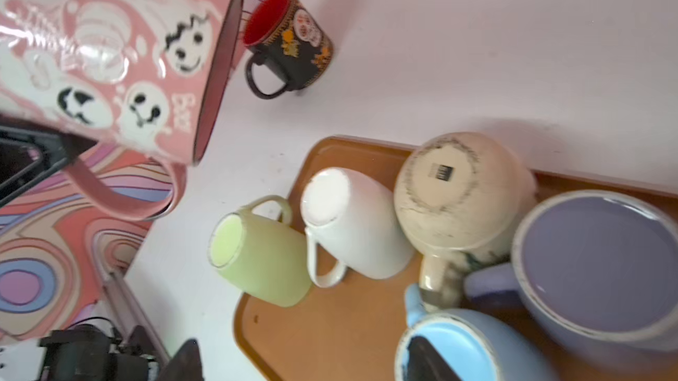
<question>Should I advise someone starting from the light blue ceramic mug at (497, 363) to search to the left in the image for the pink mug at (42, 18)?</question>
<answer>yes</answer>
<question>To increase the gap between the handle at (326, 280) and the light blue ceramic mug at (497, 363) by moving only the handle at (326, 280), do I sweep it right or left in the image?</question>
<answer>left</answer>
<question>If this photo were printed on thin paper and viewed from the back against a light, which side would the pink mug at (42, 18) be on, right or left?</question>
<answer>right</answer>
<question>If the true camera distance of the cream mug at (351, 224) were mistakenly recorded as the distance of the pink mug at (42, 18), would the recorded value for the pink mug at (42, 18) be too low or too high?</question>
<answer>too high</answer>
